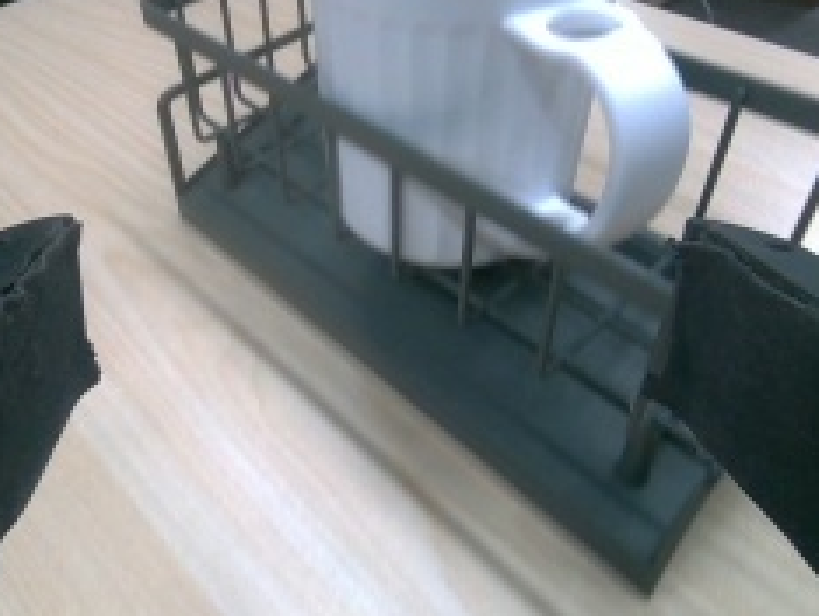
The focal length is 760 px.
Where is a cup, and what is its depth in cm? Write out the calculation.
Pixel: (477, 36)
Edge pixels: (318, 71), (652, 36)
Size in the image = √((652 - 318)² + (71 - 36)²) = 336 px
True size ≈ 8.8 cm
Depth = focal length × true size / size in the image = 760 × 8.8 / 336 = 19.9 cm
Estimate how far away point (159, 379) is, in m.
0.274
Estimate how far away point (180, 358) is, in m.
0.281
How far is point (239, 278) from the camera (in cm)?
31.0
